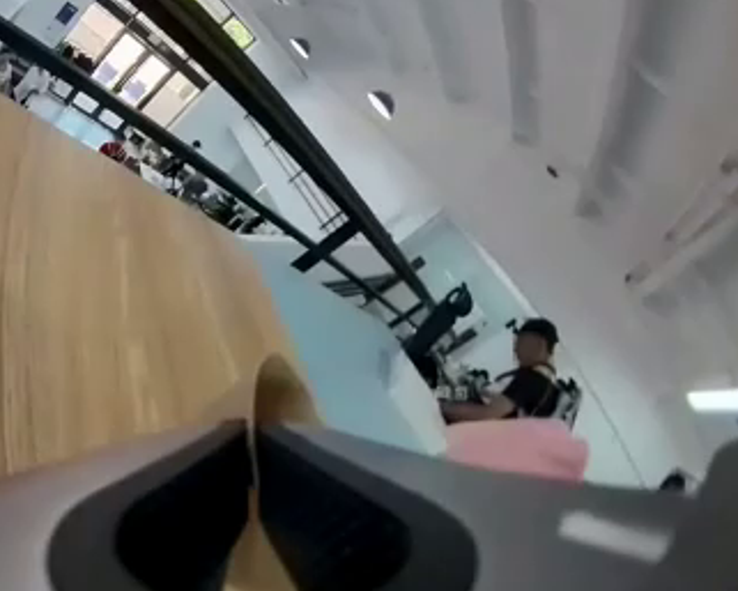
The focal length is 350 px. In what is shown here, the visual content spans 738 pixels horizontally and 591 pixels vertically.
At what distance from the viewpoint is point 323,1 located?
5.481 metres

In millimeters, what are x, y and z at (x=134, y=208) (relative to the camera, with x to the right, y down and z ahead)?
(-317, -119, 392)

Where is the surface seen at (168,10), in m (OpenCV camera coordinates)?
(-0.283, -0.458, 0.375)

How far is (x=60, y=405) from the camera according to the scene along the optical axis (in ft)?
0.581

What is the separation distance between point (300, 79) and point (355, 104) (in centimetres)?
167.5

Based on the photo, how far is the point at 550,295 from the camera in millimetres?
5546

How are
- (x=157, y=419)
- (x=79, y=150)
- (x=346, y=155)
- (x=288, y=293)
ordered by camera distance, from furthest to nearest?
(x=346, y=155)
(x=288, y=293)
(x=79, y=150)
(x=157, y=419)

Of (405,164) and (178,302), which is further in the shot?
(405,164)

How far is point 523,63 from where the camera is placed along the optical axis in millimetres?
4033

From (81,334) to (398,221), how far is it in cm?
636.2

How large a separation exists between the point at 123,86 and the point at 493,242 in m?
8.345

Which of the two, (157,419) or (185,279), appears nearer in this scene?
(157,419)

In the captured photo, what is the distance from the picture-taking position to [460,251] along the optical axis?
247.54 inches

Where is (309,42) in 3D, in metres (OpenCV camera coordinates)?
(-0.939, -5.406, 6.291)

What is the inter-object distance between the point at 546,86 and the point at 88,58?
8.513 meters

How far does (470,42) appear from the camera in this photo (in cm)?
449.4

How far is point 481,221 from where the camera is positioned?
590.3 centimetres

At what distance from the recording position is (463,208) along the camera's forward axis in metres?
5.998

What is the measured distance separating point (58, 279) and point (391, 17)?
21.761 ft

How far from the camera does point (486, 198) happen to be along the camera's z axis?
5.876 metres

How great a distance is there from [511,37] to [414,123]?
272.3cm

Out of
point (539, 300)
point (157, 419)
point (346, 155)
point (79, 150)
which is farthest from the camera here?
point (346, 155)
